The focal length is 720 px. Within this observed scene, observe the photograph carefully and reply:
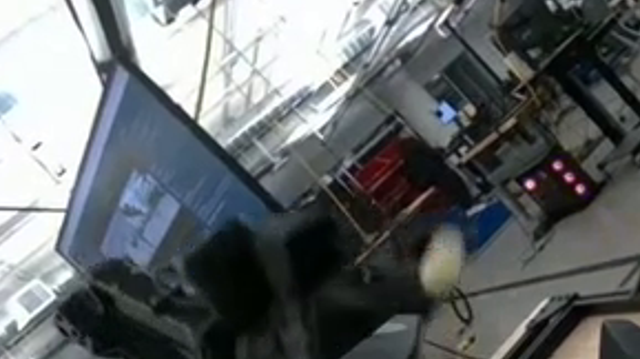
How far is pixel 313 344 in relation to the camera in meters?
0.455

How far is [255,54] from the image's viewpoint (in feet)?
14.542

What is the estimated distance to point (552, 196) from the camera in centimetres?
415.5

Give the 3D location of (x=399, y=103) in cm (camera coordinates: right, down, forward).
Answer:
(50.9, -47.2, 449.9)

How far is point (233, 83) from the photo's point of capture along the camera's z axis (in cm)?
446.2

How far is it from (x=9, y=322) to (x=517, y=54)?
3177 millimetres

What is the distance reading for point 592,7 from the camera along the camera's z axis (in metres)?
4.077

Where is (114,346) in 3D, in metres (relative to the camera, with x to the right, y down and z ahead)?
(-0.209, 0.175, 0.784)

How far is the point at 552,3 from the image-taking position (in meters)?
4.095

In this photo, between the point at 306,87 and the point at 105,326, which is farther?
the point at 306,87

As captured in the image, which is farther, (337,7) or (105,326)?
(337,7)

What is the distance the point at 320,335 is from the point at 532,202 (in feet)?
13.265

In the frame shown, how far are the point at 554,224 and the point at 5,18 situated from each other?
3.060 m

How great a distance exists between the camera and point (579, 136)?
169.32 inches

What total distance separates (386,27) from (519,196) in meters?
1.318

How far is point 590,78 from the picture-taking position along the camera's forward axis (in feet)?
13.721

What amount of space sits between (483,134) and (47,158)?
245.8 cm

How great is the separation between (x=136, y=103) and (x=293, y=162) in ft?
10.908

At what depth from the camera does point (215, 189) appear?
1155 millimetres

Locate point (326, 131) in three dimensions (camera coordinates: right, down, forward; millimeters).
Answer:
(60, -288, 4510)
